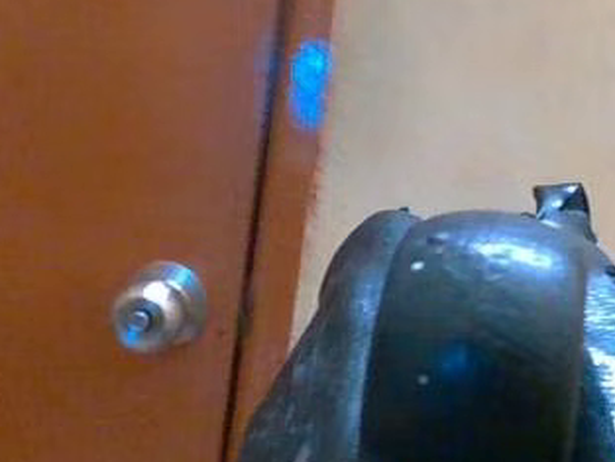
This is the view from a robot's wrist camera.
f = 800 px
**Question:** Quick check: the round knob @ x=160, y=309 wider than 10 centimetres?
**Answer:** no

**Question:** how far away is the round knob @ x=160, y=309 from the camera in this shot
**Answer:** 57.0 centimetres

